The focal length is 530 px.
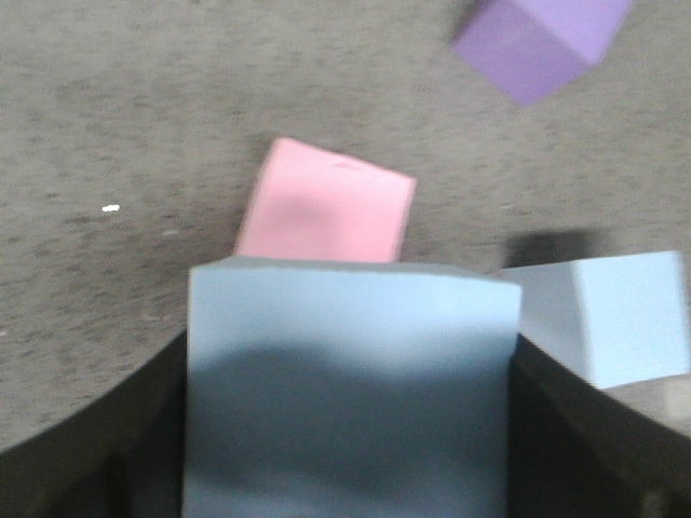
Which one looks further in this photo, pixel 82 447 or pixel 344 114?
pixel 344 114

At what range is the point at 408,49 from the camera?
1.008 ft

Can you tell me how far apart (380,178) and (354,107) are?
0.267ft

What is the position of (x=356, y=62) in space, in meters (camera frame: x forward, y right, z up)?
(0.298, 0.006, 0.097)

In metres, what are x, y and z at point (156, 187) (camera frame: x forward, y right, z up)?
(0.261, -0.094, 0.023)

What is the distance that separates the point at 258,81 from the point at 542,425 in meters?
0.24

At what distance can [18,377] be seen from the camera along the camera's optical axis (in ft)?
0.77

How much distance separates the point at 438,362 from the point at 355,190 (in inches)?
5.31

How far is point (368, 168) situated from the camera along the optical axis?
22.7 centimetres

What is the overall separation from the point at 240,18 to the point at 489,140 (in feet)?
0.51

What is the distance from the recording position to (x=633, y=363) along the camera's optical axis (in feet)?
0.81

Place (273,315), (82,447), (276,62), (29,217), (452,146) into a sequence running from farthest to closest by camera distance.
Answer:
(452,146) > (276,62) > (29,217) > (273,315) > (82,447)

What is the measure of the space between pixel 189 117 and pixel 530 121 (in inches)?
7.82

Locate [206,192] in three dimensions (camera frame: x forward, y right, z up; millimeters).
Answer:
(267, -70, 21)

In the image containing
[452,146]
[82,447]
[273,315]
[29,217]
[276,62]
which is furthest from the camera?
[452,146]

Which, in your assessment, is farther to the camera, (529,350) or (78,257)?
(78,257)

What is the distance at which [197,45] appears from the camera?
0.28 metres

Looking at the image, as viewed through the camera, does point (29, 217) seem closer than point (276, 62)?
Yes

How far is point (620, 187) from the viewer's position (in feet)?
1.09

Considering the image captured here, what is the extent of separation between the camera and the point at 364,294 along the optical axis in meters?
0.10

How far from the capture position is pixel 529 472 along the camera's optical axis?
9.0cm

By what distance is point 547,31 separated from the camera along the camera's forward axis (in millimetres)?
262

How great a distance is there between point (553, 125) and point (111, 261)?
261mm
